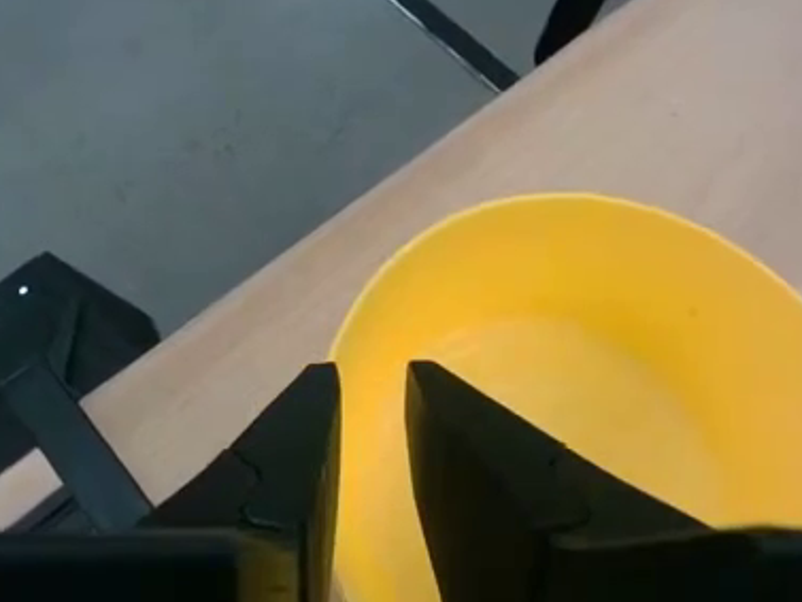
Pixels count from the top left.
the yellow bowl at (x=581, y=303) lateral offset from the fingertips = 5.8 cm right
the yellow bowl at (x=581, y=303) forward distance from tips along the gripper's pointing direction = 6.7 cm
